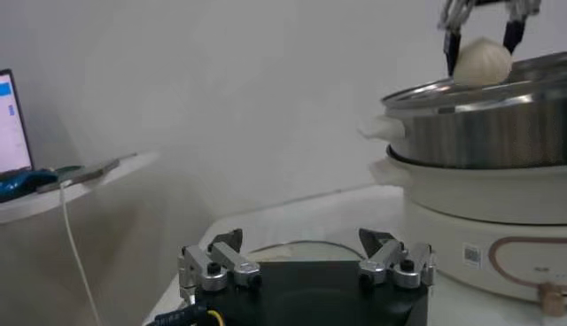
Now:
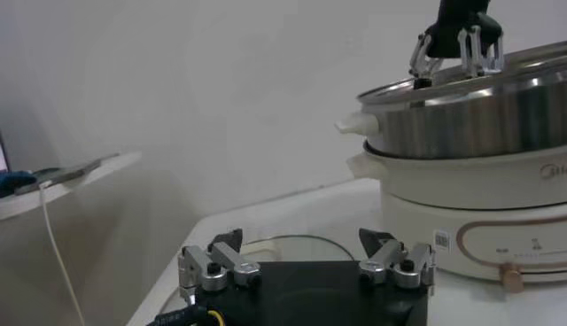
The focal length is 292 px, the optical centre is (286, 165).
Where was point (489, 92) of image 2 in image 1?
[529, 98]
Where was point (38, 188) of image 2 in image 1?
[59, 187]
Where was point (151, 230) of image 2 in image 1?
[166, 231]
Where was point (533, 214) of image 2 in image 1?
out of view
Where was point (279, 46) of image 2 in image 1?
[298, 48]
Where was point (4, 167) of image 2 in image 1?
[28, 164]
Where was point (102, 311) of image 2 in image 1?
[117, 309]
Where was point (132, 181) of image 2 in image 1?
[149, 181]
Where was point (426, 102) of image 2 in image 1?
[457, 107]
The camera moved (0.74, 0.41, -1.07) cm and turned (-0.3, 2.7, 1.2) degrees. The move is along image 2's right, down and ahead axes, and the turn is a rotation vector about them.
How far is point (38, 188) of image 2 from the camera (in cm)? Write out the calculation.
Match in image 1: (59, 187)
Lens distortion: small
Corrected for the turn = (59, 187) rotated by (0.3, -2.7, -1.2) degrees = (37, 191)
Parallax in y = 191 − 188 = 3 px, too small to triangulate
Estimated depth ≈ 38.2 cm
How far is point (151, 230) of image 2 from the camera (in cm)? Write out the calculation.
Match in image 1: (166, 231)
Lens distortion: small
Corrected for the turn = (166, 231) rotated by (0.3, -2.7, -1.2) degrees = (151, 233)
Parallax in y = 233 − 230 = 3 px, too small to triangulate
Estimated depth ≈ 78.0 cm
